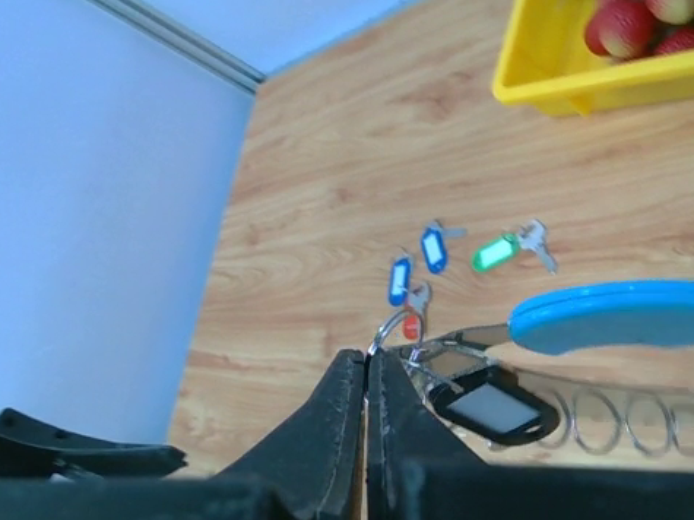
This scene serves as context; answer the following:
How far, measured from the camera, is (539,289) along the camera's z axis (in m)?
0.49

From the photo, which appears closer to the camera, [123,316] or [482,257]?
[482,257]

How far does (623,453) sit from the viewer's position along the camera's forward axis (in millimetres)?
402

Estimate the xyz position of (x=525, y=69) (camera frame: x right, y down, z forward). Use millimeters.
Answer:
(149, -159, 523)

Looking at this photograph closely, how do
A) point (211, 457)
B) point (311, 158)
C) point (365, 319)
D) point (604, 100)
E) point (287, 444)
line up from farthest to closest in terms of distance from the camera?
point (311, 158) > point (211, 457) > point (365, 319) > point (604, 100) > point (287, 444)

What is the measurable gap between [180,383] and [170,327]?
3.38 inches

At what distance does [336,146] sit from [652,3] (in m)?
0.44

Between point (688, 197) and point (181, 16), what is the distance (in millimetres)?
778

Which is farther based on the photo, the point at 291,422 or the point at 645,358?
the point at 645,358

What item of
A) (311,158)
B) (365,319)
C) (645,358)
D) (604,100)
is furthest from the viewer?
(311,158)

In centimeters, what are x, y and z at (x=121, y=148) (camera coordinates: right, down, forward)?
(-32.5, -16.1, 92.3)

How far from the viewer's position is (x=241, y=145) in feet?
3.44

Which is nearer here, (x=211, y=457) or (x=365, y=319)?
(x=365, y=319)

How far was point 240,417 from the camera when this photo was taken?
753 millimetres

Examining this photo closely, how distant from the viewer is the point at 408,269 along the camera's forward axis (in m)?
0.61

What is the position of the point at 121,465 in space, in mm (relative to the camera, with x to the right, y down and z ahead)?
(-135, 123, 375)

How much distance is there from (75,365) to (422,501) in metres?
0.91

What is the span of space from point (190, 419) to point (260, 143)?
16.23 inches

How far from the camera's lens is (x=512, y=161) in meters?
0.56

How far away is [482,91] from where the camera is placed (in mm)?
621

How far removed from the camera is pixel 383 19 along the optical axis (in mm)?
806

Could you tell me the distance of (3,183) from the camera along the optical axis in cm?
82.1

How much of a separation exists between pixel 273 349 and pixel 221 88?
1.624 ft
